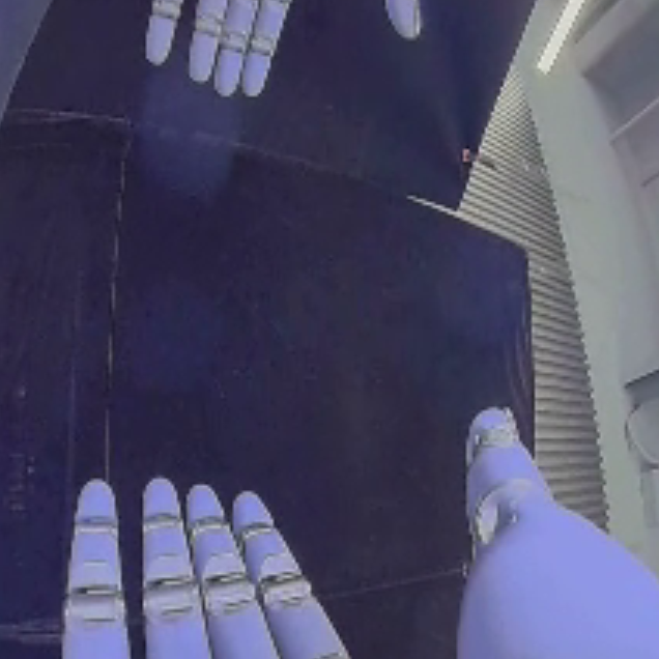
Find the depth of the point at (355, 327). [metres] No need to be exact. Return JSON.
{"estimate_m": 0.92}
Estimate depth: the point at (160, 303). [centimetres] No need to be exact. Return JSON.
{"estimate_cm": 79}
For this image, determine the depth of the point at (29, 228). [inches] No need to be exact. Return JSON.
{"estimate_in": 29}
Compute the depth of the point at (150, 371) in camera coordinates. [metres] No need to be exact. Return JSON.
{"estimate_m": 0.75}
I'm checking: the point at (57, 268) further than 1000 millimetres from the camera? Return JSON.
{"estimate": false}
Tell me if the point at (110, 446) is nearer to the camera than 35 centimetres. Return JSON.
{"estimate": false}
